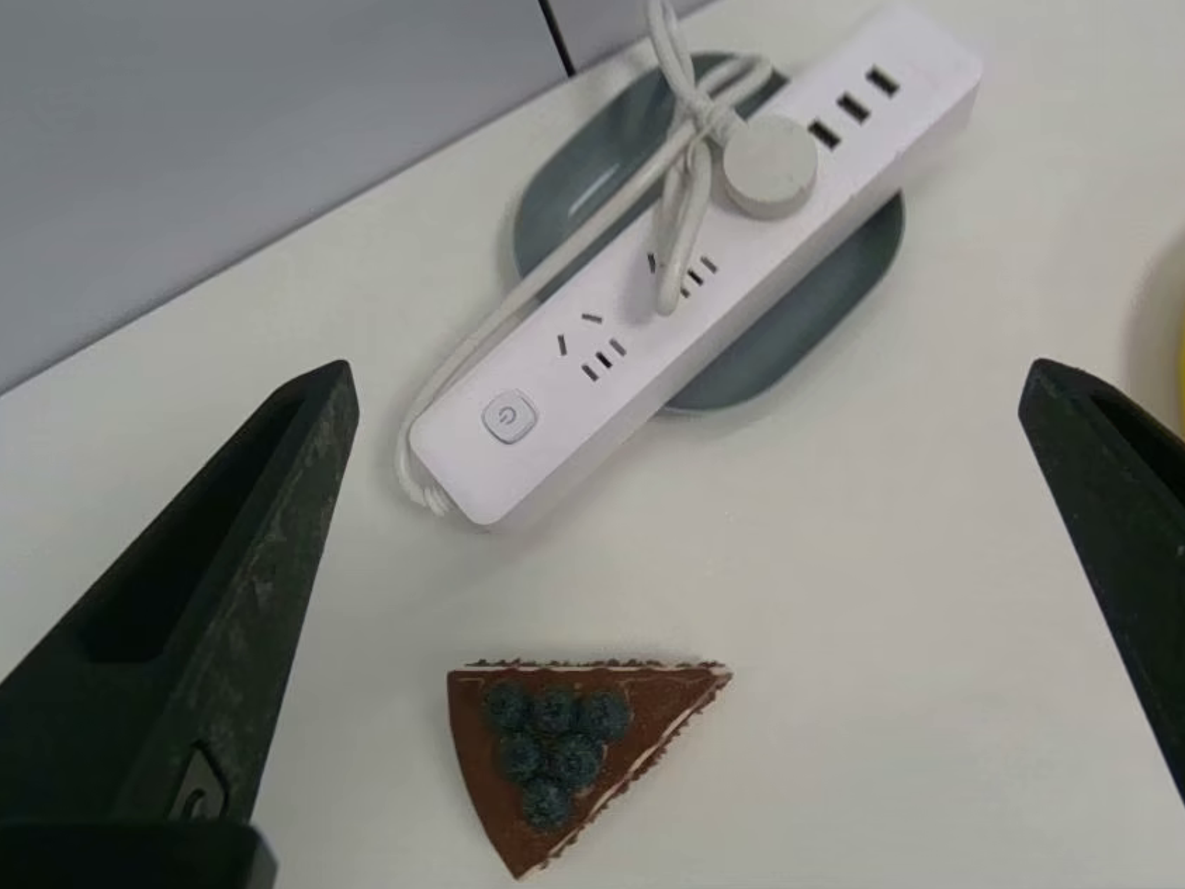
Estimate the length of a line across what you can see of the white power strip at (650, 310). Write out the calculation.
True size ≈ 24.4 cm
Opposite edges: (447, 493), (952, 40)
Size in pixels = sqrt((952 - 447)^2 + (493 - 40)^2) = 678 px
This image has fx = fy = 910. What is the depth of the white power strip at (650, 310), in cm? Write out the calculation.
Distance from the camera = focal length * true size / size in pixels = 910 * 24.4 / 678 = 32.7 cm
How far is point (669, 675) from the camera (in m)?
0.296
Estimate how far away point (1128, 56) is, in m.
0.368
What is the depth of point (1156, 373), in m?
0.332
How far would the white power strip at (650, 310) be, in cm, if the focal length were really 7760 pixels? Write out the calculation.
Distance from the camera = focal length * true size / size in pixels = 7760 * 24.4 / 678 = 279.3 cm
